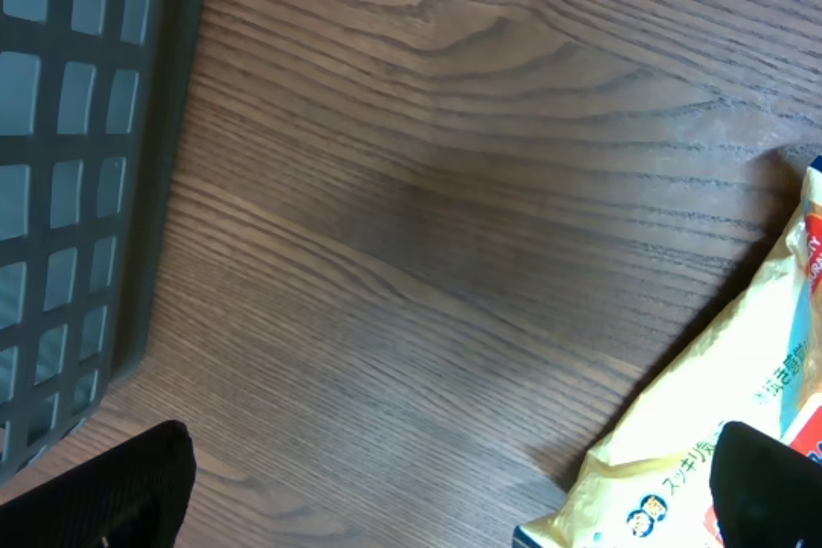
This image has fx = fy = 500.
Question: Check the distance from my fingertips to the snack bag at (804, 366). Give it in inches. Number only.
Answer: 6.4

